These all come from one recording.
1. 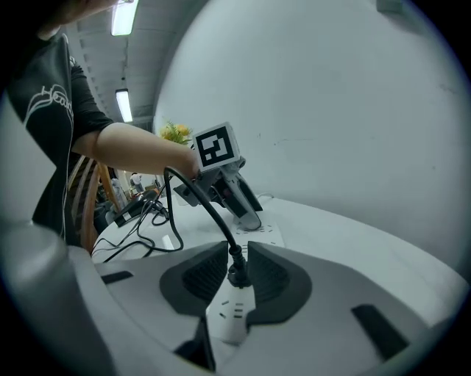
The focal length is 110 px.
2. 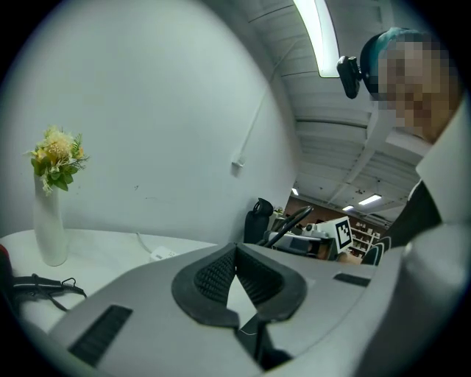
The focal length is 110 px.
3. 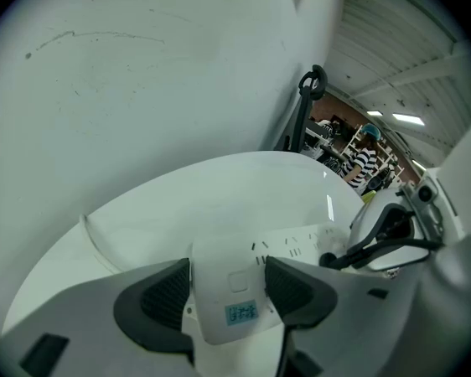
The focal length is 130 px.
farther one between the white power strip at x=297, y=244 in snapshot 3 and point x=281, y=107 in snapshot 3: Point x=281, y=107 in snapshot 3.
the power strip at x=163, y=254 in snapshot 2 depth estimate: 37 cm.
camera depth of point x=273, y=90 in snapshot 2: 93 cm.
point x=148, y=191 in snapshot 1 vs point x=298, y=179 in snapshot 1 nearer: Point x=298, y=179 in snapshot 1.
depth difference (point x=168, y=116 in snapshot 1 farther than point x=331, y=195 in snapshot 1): 87 cm.
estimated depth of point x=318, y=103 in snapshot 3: 421 cm.
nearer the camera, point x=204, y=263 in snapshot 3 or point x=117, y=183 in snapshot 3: Point x=204, y=263 in snapshot 3.
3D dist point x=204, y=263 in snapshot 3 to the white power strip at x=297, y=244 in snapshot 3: 9 cm.
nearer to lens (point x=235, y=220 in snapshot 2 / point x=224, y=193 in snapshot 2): Point x=224, y=193 in snapshot 2.
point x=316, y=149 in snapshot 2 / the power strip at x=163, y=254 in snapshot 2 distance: 296 cm.
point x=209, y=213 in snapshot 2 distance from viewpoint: 76 cm.
